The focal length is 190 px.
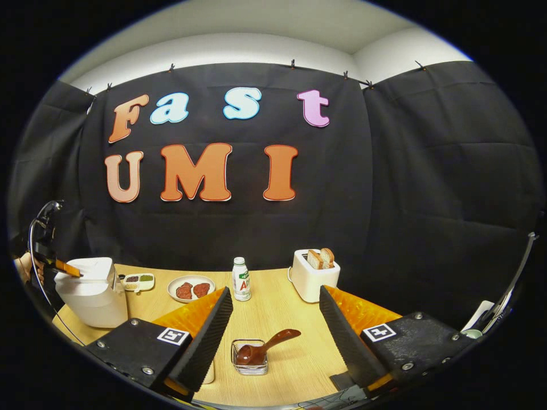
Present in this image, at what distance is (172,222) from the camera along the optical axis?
80.5 centimetres

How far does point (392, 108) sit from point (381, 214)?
71.5cm

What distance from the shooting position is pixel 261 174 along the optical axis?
86.9cm

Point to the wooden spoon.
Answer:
[260,352]

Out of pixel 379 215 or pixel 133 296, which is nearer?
pixel 133 296

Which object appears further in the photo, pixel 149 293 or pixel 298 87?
pixel 298 87

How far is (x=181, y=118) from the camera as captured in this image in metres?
0.737

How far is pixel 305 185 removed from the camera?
91.7 cm

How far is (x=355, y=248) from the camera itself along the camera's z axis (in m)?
0.982

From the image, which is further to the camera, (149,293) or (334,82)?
(334,82)

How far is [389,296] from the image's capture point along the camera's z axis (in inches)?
27.46

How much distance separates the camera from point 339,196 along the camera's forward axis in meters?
0.938

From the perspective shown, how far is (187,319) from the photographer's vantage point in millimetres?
81

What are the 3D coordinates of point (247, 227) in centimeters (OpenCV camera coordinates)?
(-13.0, 12.8, 89.3)

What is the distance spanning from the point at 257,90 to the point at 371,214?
3.362 feet

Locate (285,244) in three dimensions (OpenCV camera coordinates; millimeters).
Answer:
(63, 239, 942)

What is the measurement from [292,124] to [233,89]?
39.8 centimetres

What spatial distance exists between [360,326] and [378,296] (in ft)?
3.341
